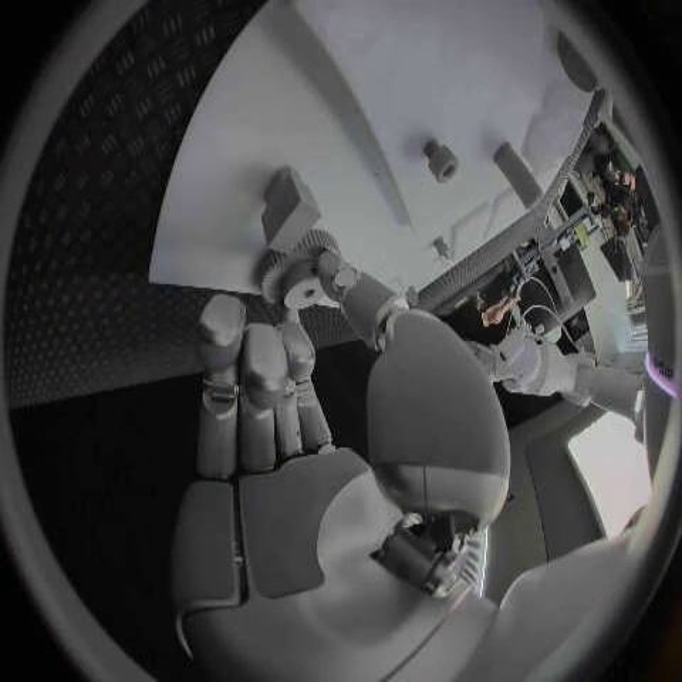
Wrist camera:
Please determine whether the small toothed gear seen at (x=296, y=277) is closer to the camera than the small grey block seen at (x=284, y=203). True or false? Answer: false
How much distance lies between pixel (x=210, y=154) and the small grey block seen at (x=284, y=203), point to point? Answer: Around 3.4 centimetres, point to point.
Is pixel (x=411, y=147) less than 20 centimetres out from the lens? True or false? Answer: true
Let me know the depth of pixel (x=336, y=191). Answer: Roughly 9.3 centimetres.
